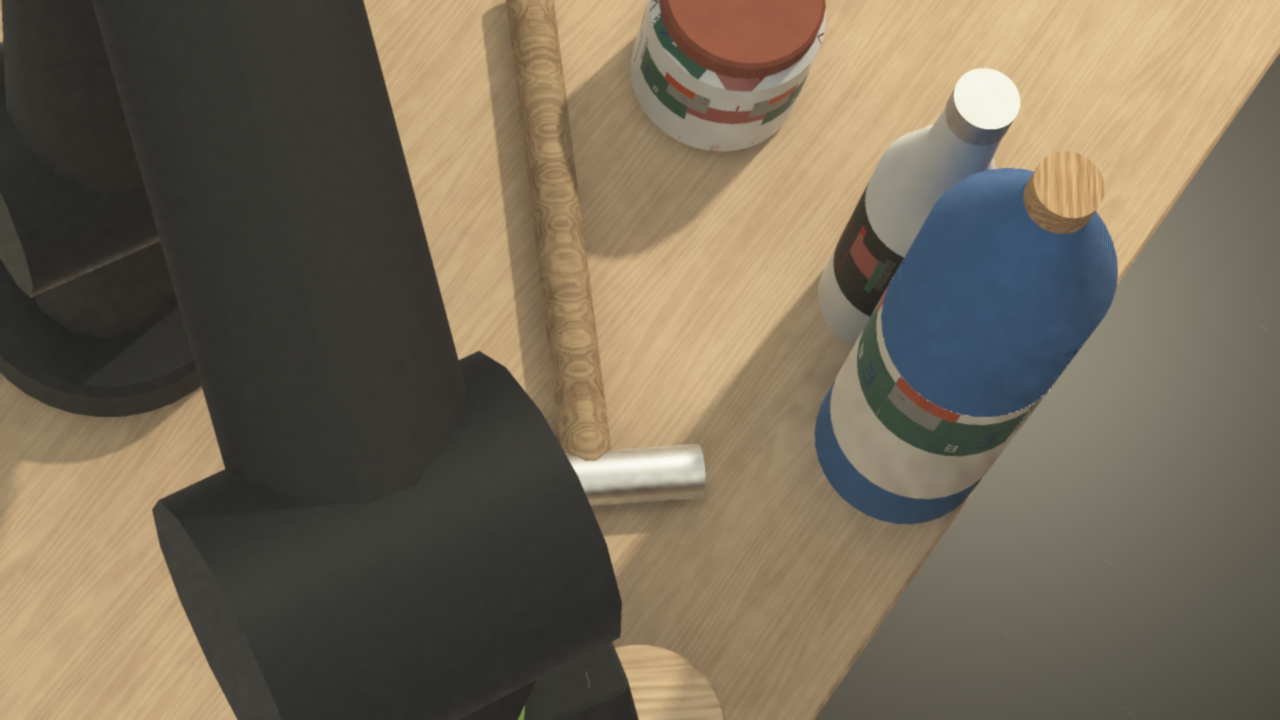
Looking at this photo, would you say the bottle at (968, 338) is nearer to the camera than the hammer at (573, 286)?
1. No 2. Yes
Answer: 2.
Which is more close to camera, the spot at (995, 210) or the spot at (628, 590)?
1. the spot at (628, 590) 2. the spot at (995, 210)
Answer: 2.
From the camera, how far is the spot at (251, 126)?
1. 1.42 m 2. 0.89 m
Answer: 2.
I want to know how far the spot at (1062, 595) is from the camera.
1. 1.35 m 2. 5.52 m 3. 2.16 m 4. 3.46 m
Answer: 3.
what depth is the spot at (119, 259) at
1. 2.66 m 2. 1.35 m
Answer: 2.
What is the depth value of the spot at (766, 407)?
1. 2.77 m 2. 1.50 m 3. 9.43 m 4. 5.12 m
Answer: 2.
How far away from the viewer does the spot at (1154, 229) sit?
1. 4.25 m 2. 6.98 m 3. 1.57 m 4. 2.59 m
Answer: 3.
